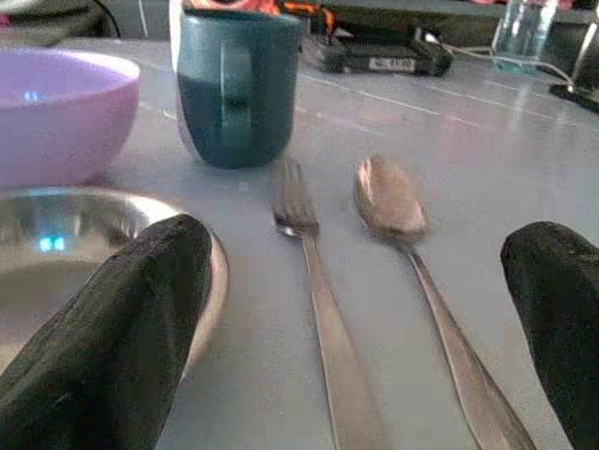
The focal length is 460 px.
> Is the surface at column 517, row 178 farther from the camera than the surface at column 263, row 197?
Yes.
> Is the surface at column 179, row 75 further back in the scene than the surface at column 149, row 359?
Yes.
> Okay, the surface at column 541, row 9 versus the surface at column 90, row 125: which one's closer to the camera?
surface at column 90, row 125
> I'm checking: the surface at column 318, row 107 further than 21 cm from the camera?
Yes.
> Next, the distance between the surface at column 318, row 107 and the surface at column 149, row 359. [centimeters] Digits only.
39.9
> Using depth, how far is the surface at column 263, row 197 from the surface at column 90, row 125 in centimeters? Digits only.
9.8
